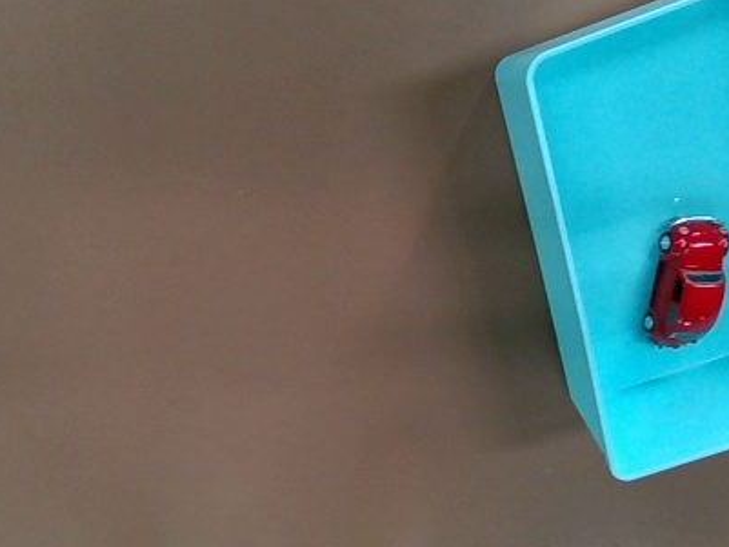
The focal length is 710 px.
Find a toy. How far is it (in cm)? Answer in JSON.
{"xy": [686, 284], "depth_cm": 53.8}
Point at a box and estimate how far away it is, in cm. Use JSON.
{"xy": [555, 255], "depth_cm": 48.6}
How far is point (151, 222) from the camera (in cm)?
54.3
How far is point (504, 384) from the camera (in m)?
0.61
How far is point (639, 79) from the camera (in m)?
0.51
